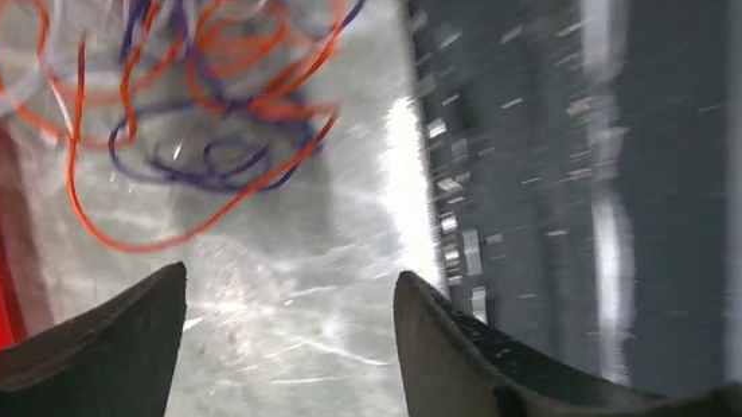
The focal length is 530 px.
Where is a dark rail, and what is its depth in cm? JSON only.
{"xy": [555, 93], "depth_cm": 19.5}
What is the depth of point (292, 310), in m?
0.217
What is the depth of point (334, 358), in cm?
22.5
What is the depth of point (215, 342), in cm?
21.9
